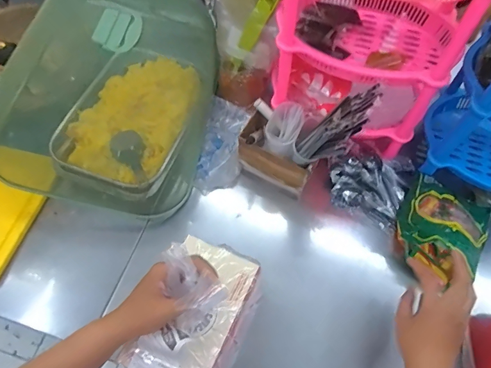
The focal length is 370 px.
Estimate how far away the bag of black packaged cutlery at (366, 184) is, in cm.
65.5
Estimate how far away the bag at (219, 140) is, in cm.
67.8
